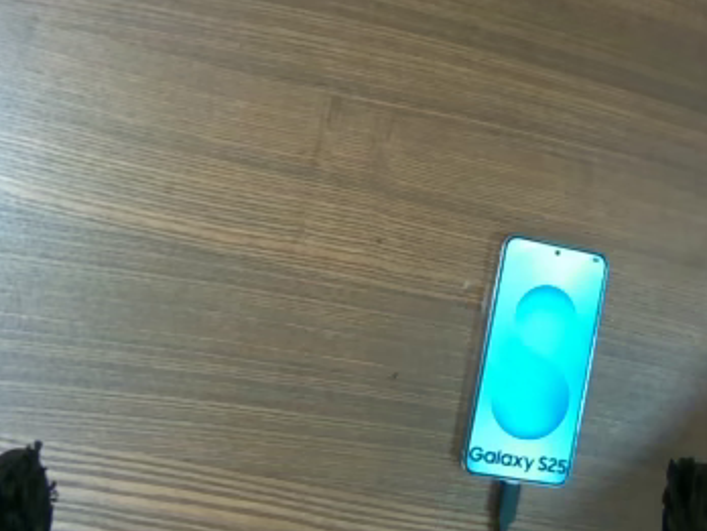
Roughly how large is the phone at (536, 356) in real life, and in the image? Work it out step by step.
Physical size ≈ 14.4 cm
Edges: (515, 479), (556, 245)
Size in pixels = √((556 − 515)² + (479 − 245)²) = 238 px
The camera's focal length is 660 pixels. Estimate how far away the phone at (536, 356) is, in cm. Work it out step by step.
Distance = focal length × physical size ÷ size in pixels = 660 × 14.4 ÷ 238 = 39.9 cm
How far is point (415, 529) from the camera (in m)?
0.39
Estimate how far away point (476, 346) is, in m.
0.40
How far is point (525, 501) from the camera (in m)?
0.41
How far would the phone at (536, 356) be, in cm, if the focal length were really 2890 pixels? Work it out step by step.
Distance = focal length × physical size ÷ size in pixels = 2890 × 14.4 ÷ 238 = 174.9 cm
